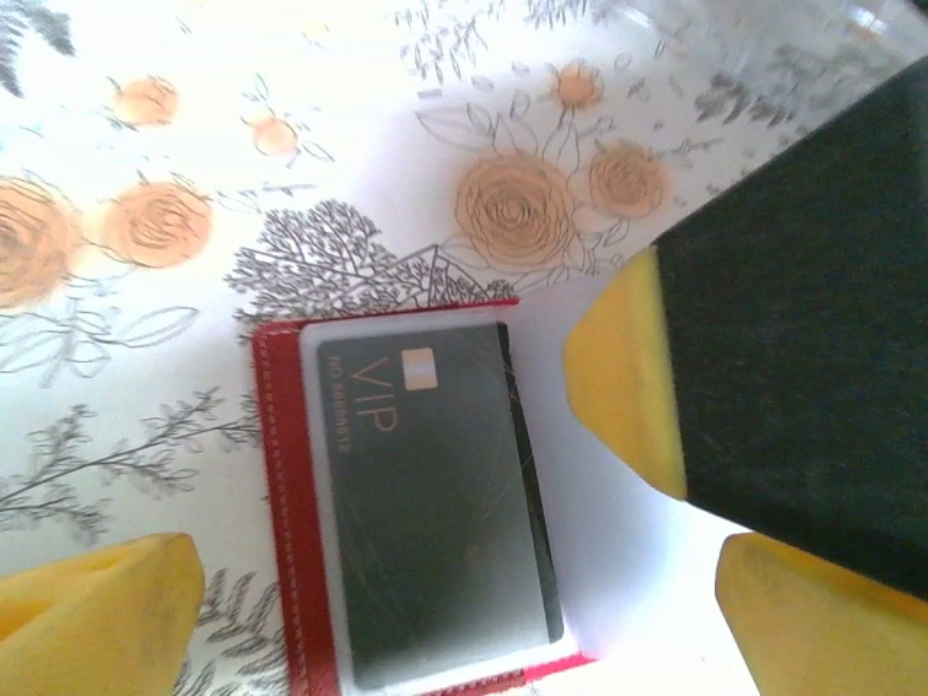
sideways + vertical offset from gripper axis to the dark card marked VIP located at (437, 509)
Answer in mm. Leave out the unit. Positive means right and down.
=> (-10, 29)
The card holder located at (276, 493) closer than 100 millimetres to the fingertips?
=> yes
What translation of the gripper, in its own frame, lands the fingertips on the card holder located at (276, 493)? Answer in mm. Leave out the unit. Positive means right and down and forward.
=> (-51, 25, 44)
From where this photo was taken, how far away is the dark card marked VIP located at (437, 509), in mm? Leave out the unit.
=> 146
